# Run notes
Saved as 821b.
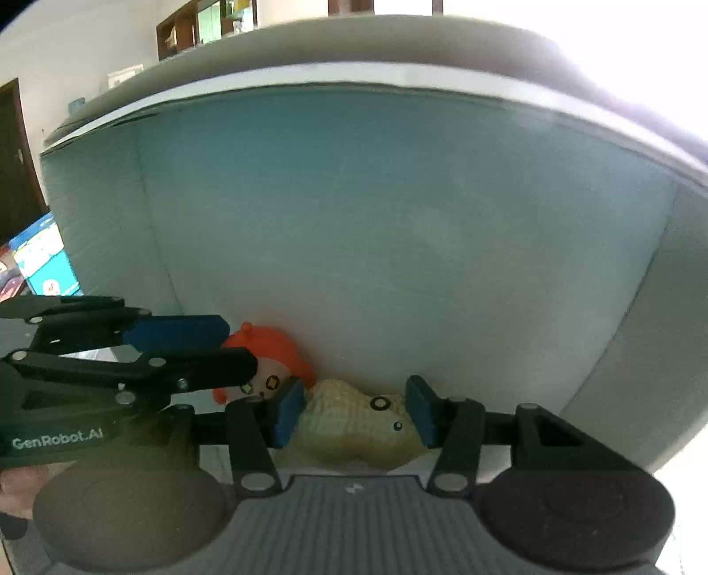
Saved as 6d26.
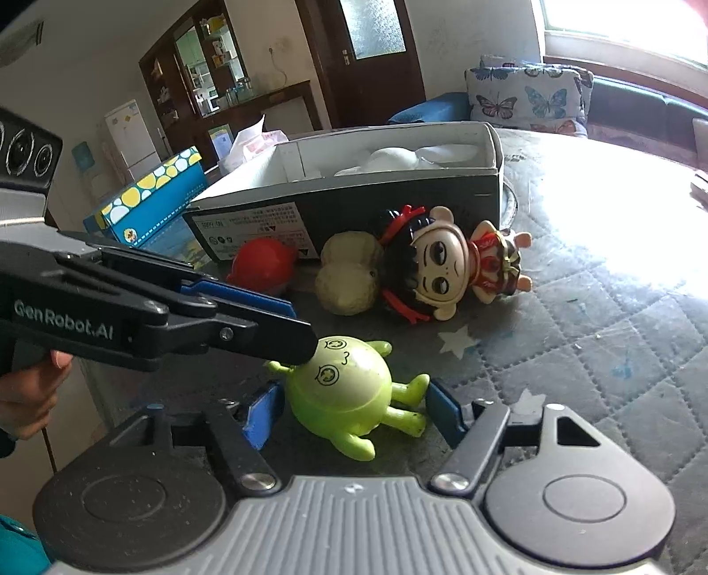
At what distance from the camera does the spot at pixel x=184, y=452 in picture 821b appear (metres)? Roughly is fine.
0.06
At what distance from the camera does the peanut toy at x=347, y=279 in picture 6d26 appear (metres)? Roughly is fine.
0.20
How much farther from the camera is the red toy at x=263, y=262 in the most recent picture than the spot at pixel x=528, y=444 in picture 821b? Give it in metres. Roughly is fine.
0.16
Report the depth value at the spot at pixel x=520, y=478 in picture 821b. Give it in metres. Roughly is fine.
0.05
